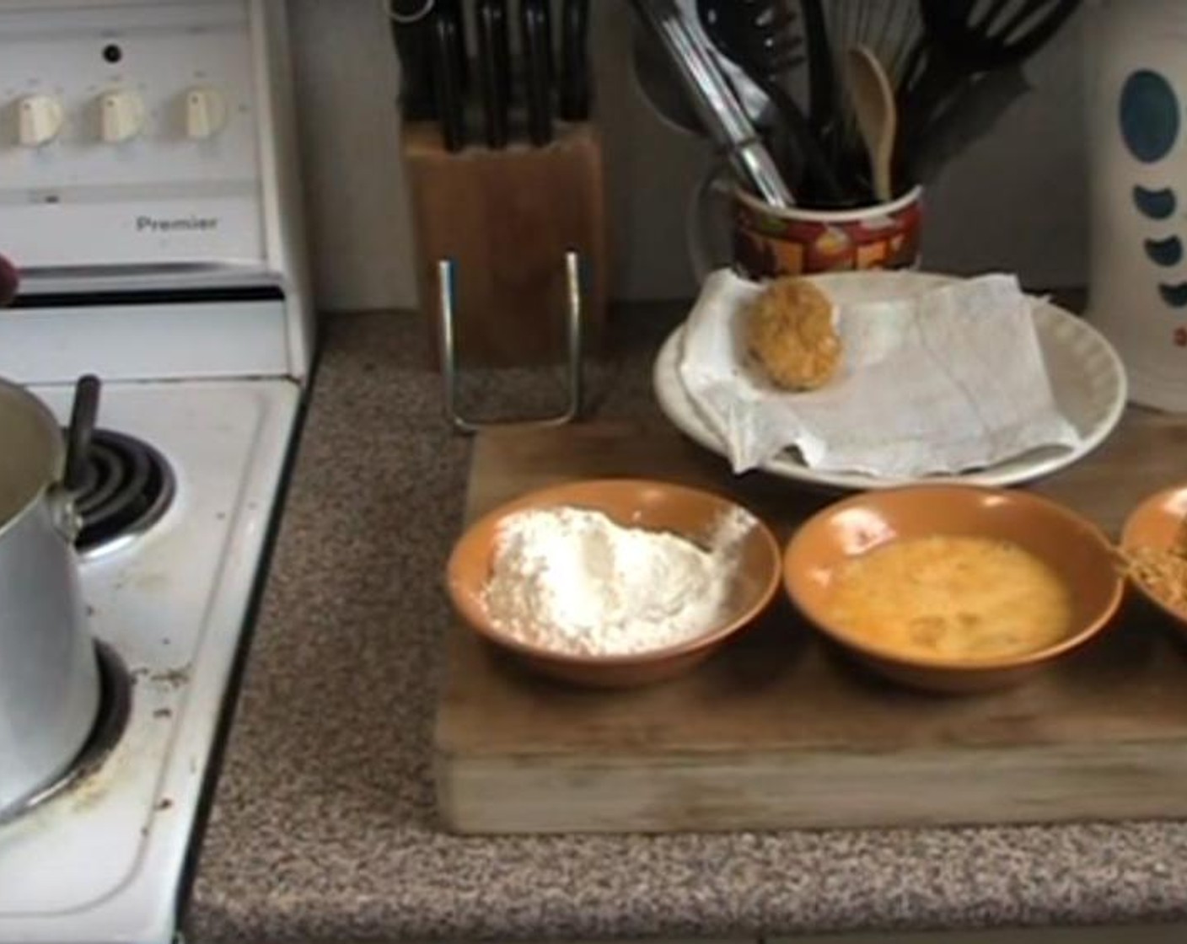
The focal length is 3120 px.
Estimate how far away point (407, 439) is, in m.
1.882
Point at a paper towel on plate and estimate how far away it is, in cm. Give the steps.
Pixel: (884, 380)
Endpoints: (681, 380), (1048, 383)
Apparent span = sqrt((1048 - 681)^2 + (383 - 380)^2) = 367 px
True span: about 21.0 cm
Distance = focal length * true span / apparent span = 3120 * 21.0 / 367 = 178.5 cm
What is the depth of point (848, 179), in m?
1.856
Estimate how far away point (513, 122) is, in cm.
187.3
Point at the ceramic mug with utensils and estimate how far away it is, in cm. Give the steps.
Pixel: (800, 235)
Endpoints: (689, 231), (921, 235)
Apparent span = sqrt((921 - 689)^2 + (235 - 231)^2) = 232 px
True span: about 13.7 cm
Distance = focal length * true span / apparent span = 3120 * 13.7 / 232 = 184.2 cm
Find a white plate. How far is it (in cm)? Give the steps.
Pixel: (1062, 354)
Endpoints: (657, 394), (1123, 386)
Apparent span = sqrt((1123 - 657)^2 + (394 - 386)^2) = 466 px
True span: about 26.6 cm
Distance = focal length * true span / apparent span = 3120 * 26.6 / 466 = 178.1 cm
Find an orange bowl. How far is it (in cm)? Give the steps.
Pixel: (969, 520)
Endpoints: (783, 563), (1123, 580)
Apparent span = sqrt((1123 - 783)^2 + (580 - 563)^2) = 340 px
True span: about 17.7 cm
Distance = focal length * true span / apparent span = 3120 * 17.7 / 340 = 162.4 cm
